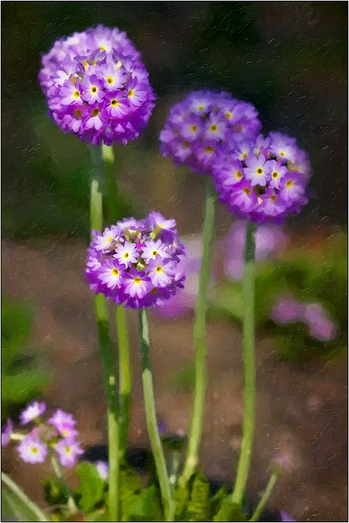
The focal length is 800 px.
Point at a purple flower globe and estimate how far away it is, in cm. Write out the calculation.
Position in the image: (97, 86)
Edges: (64, 39), (133, 139)
Size in the image = sqrt((133 - 64)^2 + (139 - 39)^2) = 121 px
Real size ≈ 6.4 cm
Depth = focal length * real size / size in the image = 800 * 6.4 / 121 = 42.3 cm
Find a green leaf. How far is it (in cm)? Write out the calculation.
Position in the image: (89, 486)
Edges: (87, 463), (91, 510)
Size in the image = sqrt((91 - 87)^2 + (510 - 463)^2) = 47 px
Real size ≈ 2.7 cm
Depth = focal length * real size / size in the image = 800 * 2.7 / 47 = 46.0 cm
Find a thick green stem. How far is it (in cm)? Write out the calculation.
Position in the image: (106, 352)
Edges: (93, 149), (115, 521)
Size in the image = sqrt((115 - 93)^2 + (521 - 149)^2) = 373 px
Real size ≈ 21.0 cm
Depth = focal length * real size / size in the image = 800 * 21.0 / 373 = 45.0 cm
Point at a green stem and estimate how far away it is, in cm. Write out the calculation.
Position in the image: (201, 336)
Edges: (183, 487), (210, 179)
Size in the image = sqrt((210 - 183)^2 + (487 - 179)^2) = 309 px
Real size ≈ 17.5 cm
Depth = focal length * real size / size in the image = 800 * 17.5 / 309 = 45.3 cm
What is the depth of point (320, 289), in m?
0.458
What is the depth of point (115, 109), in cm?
41.1
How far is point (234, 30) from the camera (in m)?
0.457
